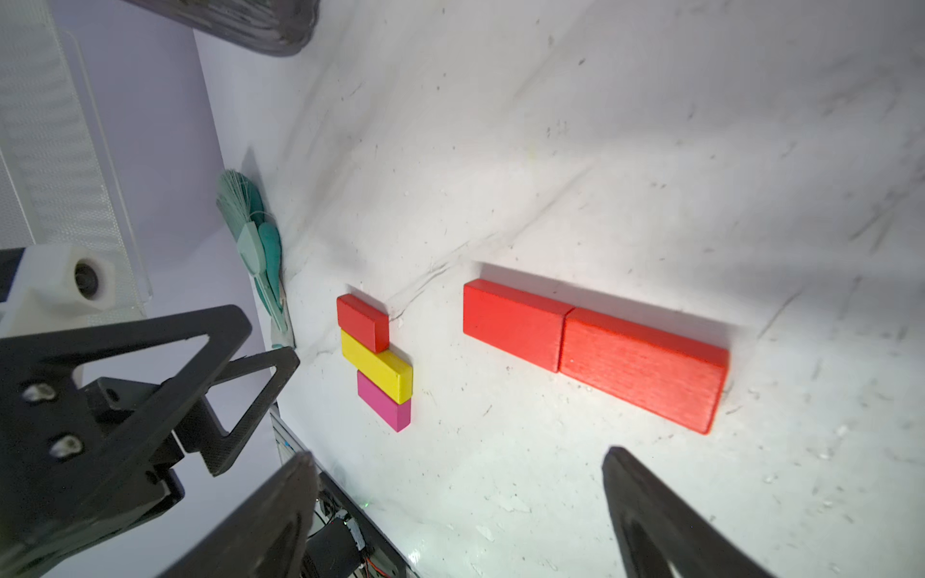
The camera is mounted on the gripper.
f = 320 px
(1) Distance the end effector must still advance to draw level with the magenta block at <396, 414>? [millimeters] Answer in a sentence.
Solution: The fingertips would draw level with the magenta block at <396, 414> after a forward move of 134 millimeters.
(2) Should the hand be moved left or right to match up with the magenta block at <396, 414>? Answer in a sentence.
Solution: To reach the magenta block at <396, 414>, the hand has to go left.
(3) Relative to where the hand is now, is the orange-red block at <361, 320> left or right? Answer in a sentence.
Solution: For alignment with the orange-red block at <361, 320>, the direction of travel is left.
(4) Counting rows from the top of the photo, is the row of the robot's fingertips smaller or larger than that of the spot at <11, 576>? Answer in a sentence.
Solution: The row number is smaller for the robot's fingertips.
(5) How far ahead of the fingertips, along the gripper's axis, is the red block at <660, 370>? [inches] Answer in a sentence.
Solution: Looking down the gripper's axis, the fingertips are behind the red block at <660, 370> by 1.5 inches.
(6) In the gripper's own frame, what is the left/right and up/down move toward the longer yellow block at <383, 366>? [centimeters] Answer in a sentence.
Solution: The alignment correction needed for the longer yellow block at <383, 366> in the gripper's frame is 6.2 centimeters left and 8.9 centimeters down.
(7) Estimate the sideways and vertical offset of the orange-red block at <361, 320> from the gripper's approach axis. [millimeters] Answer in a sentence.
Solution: To center the orange-red block at <361, 320> on the tool axis, the gripper moves 83 millimeters left and 62 millimeters down.
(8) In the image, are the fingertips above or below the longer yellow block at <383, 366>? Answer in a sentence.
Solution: In the image, the fingertips are below the longer yellow block at <383, 366>.
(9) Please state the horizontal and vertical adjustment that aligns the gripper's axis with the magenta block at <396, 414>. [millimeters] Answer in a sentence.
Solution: In the gripper's frame, pointing the fingers straight at the magenta block at <396, 414> calls for a shift of 52 millimeters left and 125 millimeters down.
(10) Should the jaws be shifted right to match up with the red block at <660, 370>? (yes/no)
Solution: yes
